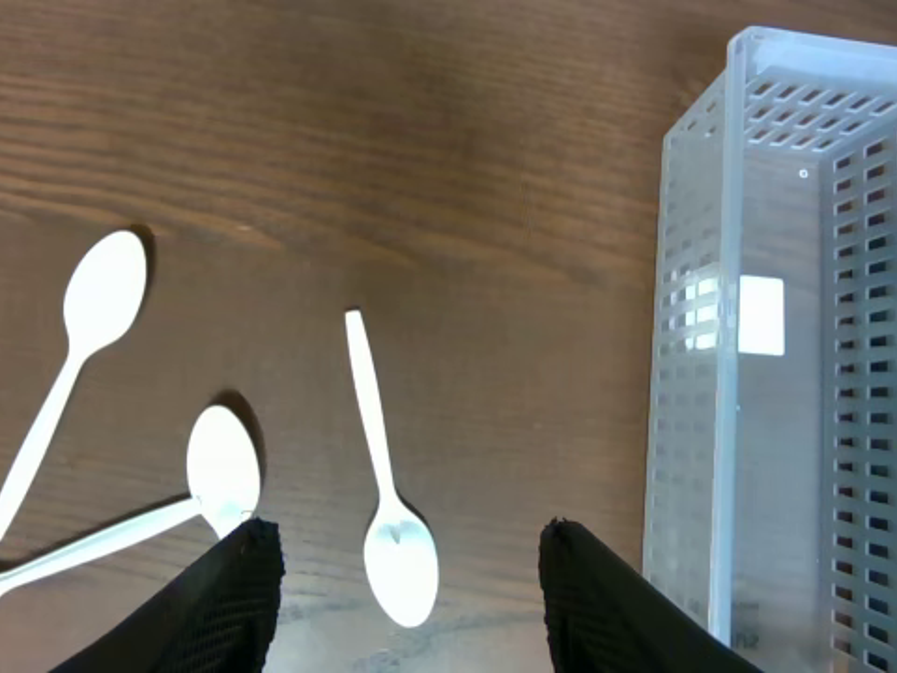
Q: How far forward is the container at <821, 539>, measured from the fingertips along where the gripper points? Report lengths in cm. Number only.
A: 18.5
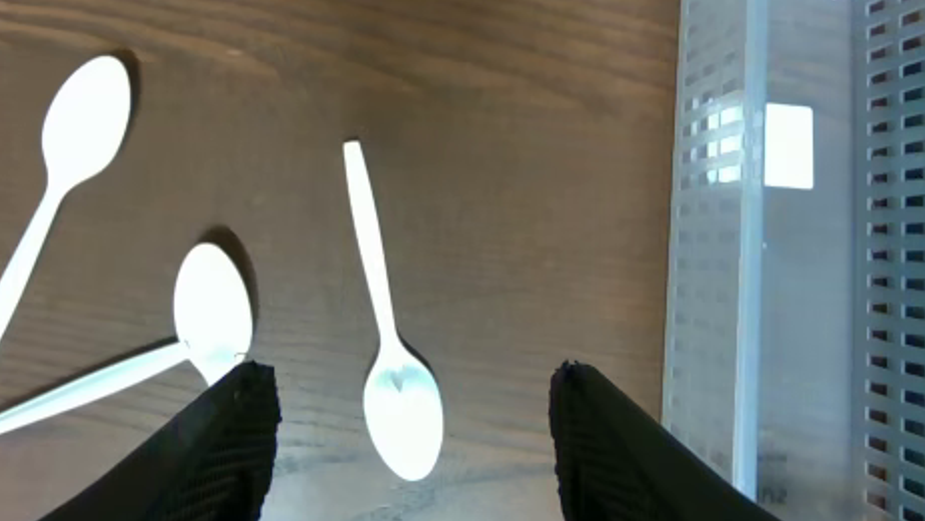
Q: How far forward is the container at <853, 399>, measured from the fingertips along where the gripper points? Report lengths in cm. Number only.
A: 18.1
